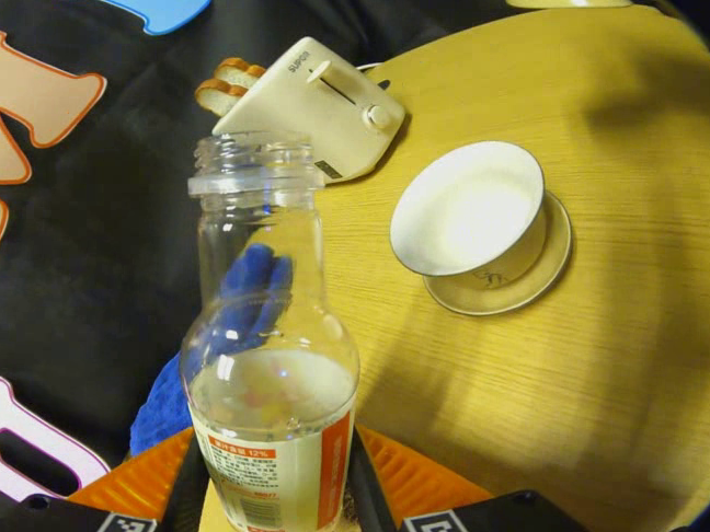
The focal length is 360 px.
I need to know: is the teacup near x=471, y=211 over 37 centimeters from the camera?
Nope.
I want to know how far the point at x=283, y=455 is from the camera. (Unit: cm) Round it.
9 centimeters.
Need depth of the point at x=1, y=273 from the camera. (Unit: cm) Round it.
28 centimeters.
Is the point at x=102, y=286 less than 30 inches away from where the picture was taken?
Yep.
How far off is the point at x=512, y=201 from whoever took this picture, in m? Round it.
0.16 meters.
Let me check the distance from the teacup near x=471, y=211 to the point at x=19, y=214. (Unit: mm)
497 millimeters.
